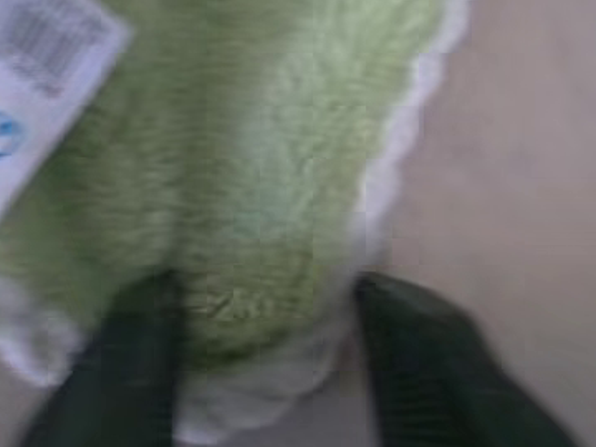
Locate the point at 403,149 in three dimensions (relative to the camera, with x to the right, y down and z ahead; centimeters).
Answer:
(1.6, -1.2, 10.8)

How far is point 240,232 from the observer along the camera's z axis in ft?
0.312

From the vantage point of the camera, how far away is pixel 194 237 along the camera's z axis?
0.307 feet

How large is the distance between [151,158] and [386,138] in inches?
1.48

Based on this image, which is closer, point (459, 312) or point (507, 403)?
point (507, 403)

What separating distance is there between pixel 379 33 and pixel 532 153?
1.22 inches

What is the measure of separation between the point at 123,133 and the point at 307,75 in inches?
1.14

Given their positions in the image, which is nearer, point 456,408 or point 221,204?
point 456,408

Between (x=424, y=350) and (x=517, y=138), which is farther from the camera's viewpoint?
(x=517, y=138)

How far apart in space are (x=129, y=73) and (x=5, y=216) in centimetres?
2.6

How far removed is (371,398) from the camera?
0.324 feet

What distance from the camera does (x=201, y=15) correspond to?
3.68 inches

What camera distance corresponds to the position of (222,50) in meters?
0.095

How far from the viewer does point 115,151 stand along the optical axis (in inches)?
3.49

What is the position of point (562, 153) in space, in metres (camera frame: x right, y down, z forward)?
(0.042, -0.011, 0.112)

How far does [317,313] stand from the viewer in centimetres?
10.0

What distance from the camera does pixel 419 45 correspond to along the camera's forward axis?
0.355 feet

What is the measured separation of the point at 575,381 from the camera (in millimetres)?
107

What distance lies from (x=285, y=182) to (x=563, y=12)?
0.055 meters

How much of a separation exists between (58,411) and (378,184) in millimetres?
59

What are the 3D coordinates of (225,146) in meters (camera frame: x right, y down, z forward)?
(-0.011, -0.011, 0.095)
